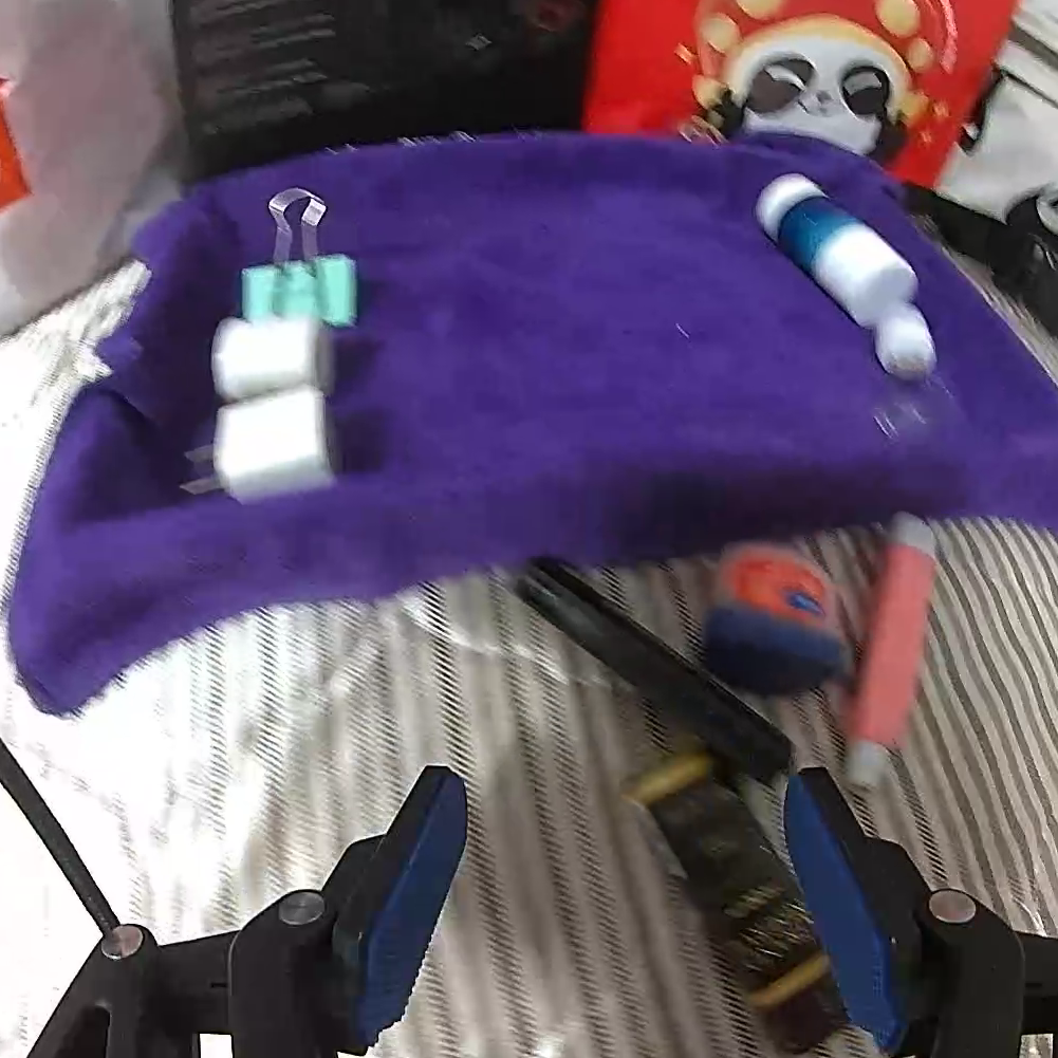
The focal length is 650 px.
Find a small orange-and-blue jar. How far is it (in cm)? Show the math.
Position in the image: (778, 622)
Edge pixels: (775, 545), (775, 695)
Apparent size = 695 − 545 = 150 px
Real size ≈ 3.8 cm
Distance from the camera = focal length × real size / apparent size = 650 × 3.8 / 150 = 16.5 cm
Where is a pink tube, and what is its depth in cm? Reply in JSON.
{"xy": [889, 652], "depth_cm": 16.5}
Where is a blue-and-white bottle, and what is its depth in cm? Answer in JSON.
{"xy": [835, 248], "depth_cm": 22.9}
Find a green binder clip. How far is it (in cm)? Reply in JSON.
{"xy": [298, 289], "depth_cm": 19.0}
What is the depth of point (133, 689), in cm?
13.9
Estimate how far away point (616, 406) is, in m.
0.200
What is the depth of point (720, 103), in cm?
25.2
